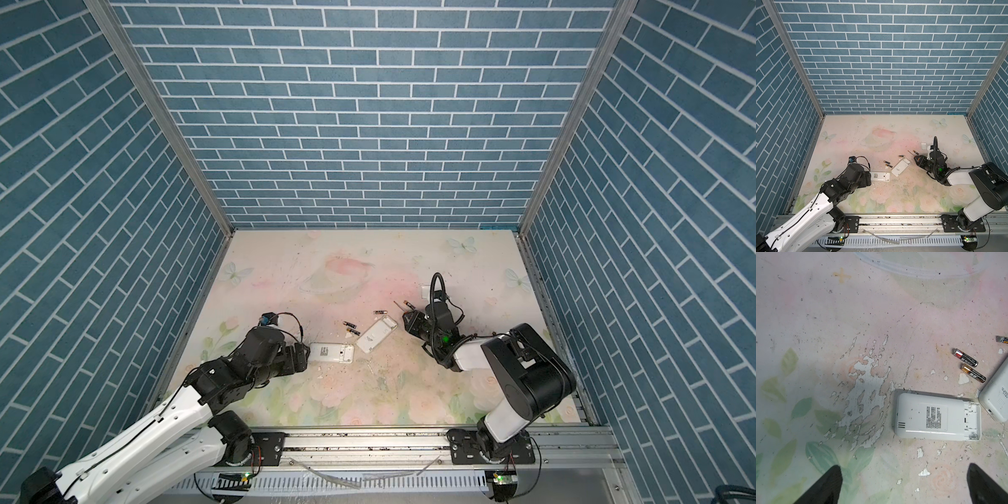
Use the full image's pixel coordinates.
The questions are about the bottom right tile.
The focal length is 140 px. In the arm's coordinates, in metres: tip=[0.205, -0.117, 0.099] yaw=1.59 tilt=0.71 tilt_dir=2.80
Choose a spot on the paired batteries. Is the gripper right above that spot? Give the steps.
Paired batteries: at (965, 357)
Going straight down, the gripper lands at: (879, 445)
Gap right in the image ≈ 0.132 m
Gap up in the image ≈ 0.117 m
Image right, in the arm's axes = (cos(yaw), sin(yaw)) = (cos(1.59), sin(1.59)) = (-0.019, 1.000)
Image up, in the arm's axes = (-sin(yaw), cos(yaw)) = (-1.000, -0.019)
Move = gap right × image right + gap up × image up = 0.132 × (-0.019, 1.000) + 0.117 × (-1.000, -0.019) = (-0.120, 0.130) m
Goal = tip + move = (0.205, -0.117) + (-0.120, 0.130) = (0.085, 0.013) m
Distance to move = √((-0.120)² + 0.130²) = 0.177 m
Lined up (within 0.02 m)? 0.177 ≥ 0.02, so no
